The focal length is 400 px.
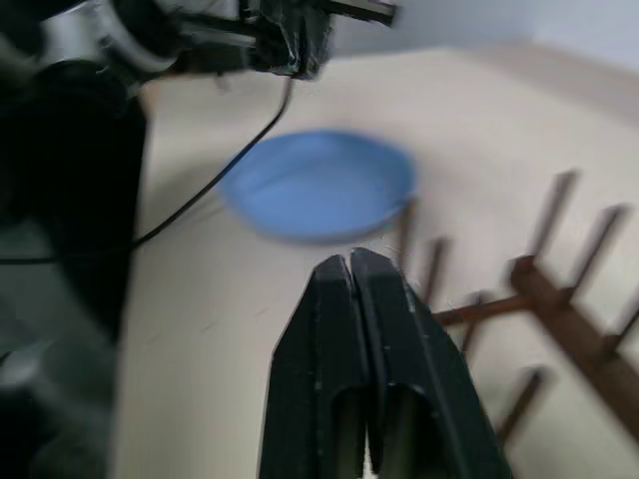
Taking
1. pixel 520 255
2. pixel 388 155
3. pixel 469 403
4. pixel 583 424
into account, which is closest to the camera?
pixel 469 403

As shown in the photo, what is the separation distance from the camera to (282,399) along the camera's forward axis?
59 mm

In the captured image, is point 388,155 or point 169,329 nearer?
point 169,329

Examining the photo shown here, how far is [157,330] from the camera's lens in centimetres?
27.1

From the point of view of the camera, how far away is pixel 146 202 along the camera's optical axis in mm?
390

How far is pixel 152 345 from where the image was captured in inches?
10.29

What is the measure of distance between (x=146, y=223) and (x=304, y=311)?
32.6 centimetres

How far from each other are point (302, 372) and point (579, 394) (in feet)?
0.73

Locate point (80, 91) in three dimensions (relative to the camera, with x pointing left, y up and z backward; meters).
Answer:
(0.182, 0.114, -0.302)

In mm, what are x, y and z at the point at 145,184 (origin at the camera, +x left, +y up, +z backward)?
(183, 59, -424)

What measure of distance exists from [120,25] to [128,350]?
0.775ft

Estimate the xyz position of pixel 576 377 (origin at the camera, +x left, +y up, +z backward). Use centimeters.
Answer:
(-15.0, -8.0, -22.6)

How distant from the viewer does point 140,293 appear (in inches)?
11.74

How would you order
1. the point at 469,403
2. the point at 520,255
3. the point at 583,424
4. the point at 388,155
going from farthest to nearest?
the point at 388,155 → the point at 520,255 → the point at 583,424 → the point at 469,403

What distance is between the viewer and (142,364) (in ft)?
0.82

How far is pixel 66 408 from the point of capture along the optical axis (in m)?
0.40

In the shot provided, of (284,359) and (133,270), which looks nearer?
(284,359)

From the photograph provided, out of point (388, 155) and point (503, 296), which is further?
point (388, 155)

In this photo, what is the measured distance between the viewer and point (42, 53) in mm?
307

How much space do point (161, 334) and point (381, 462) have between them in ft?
0.77

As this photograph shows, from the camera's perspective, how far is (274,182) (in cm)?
40.2

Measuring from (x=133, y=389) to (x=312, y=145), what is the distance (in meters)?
0.31
